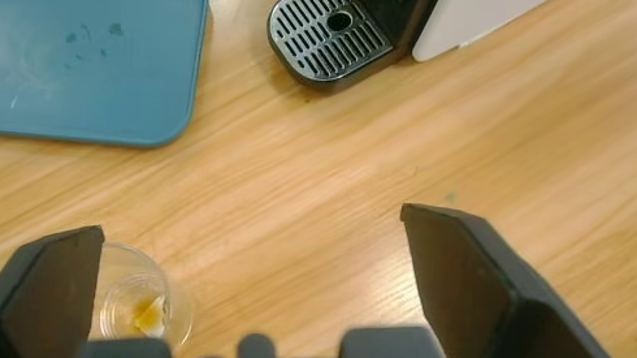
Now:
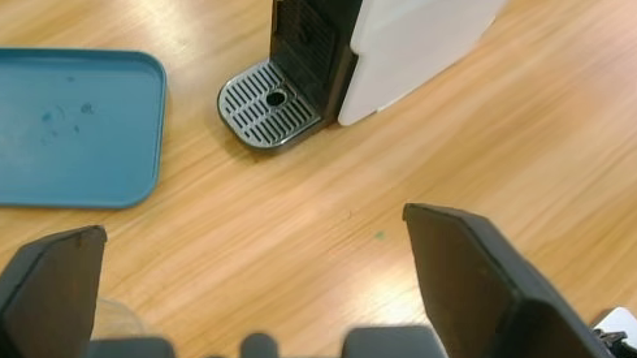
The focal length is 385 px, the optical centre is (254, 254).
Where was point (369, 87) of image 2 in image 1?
[460, 10]
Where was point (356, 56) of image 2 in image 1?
out of view
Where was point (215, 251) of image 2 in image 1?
[253, 204]
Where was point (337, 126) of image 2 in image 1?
[410, 62]
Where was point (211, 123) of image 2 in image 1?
[259, 48]
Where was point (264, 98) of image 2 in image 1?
[325, 20]
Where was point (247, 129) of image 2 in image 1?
[302, 58]
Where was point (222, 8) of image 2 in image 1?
out of view
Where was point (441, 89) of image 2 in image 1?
[541, 24]
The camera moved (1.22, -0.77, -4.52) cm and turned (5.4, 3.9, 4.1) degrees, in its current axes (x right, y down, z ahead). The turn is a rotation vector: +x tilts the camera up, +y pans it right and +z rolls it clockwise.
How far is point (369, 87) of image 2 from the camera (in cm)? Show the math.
Same point in image 1: (460, 10)
Lens distortion: small
Without the rotation = (460, 10) rotated by (-5.4, -3.9, -4.1) degrees = (403, 53)
Shift in x = 403 − 369 = 34 px
Pixels from centre = 403 − 254 = 149 px
Depth = (focal length × move right − pixels from centre × move ahead) ÷ shift = (385 × 1.22 − 149 × (-4.52)) ÷ 34 = (469.7 − (-673.48)) ÷ 34 = 1143.18 ÷ 34 = 33.6 cm
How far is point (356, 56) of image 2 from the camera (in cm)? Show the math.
Same point in image 1: out of view, so can't triangulate
Depth ≈ 28.9 cm
